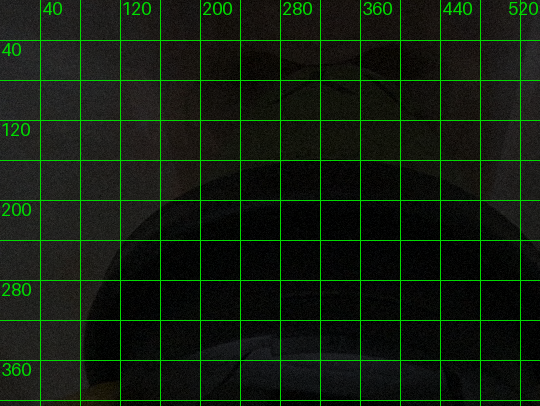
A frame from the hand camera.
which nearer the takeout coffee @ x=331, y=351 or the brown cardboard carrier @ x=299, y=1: the takeout coffee
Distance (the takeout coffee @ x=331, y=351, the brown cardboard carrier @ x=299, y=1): 0.127 m
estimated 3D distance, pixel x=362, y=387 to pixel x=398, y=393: 0.005 m
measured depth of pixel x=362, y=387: 0.063 m
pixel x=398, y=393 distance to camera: 0.063 m
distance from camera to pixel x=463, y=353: 0.061 m
